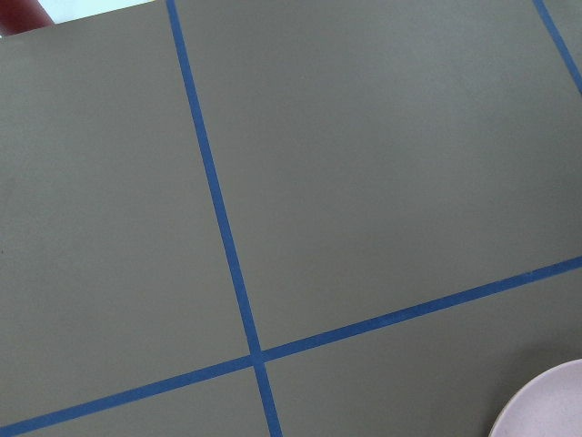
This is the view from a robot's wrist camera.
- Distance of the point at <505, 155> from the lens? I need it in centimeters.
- 42.8 cm.
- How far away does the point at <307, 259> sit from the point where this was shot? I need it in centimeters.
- 40.2 cm.
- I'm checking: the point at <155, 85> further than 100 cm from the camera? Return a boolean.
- False
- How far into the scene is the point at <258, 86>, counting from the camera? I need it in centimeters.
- 44.7 cm.
